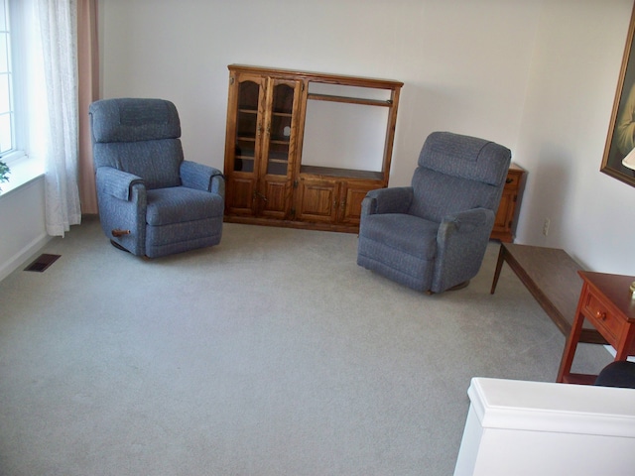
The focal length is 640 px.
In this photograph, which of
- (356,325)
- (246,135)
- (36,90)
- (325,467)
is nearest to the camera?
(325,467)

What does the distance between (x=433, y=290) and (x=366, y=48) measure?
240 cm

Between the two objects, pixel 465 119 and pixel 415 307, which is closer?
pixel 415 307

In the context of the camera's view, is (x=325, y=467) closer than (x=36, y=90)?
Yes

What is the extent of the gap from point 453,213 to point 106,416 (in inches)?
101

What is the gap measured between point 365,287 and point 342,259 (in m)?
0.54

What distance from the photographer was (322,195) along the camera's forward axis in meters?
5.34

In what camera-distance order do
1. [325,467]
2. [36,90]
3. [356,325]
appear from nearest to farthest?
[325,467] → [356,325] → [36,90]

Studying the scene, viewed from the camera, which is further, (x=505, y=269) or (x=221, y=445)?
(x=505, y=269)

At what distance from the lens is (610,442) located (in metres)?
1.40

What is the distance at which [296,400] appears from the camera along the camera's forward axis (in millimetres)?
2846

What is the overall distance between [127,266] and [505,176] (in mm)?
2602

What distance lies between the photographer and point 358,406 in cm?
285

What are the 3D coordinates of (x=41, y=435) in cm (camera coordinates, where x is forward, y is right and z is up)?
(244, -106, -76)

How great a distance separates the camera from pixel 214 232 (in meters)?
4.51

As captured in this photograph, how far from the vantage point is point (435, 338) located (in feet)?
11.8

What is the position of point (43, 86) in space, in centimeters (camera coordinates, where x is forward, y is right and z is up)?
(427, -184, 101)

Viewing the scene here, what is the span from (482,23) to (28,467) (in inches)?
187

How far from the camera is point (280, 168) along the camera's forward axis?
208 inches

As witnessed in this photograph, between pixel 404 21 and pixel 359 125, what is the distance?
94 centimetres

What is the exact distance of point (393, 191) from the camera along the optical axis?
181 inches

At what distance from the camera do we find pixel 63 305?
3.54 m

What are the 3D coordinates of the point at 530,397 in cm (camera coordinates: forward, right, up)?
(139, 46, -35)
